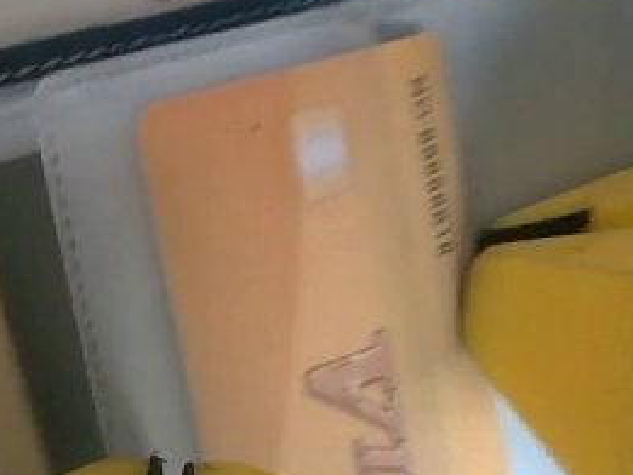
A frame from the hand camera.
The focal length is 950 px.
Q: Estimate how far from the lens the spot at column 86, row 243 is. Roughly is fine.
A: 4 in
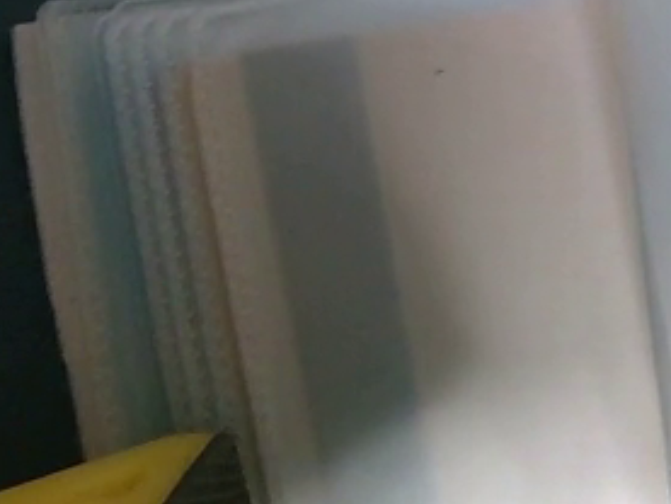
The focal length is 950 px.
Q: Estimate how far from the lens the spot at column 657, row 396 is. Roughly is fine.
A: 5 in
